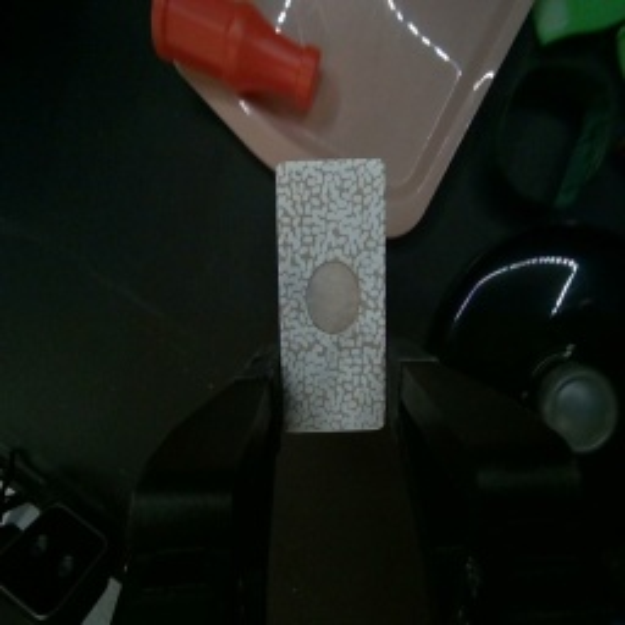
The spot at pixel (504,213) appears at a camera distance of 175 millimeters.
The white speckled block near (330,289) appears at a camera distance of 122 millimeters.
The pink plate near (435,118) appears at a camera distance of 176 millimeters.
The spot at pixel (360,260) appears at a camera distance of 121 millimeters.
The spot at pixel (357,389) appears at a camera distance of 125 millimeters.
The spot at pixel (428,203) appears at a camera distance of 170 millimeters.
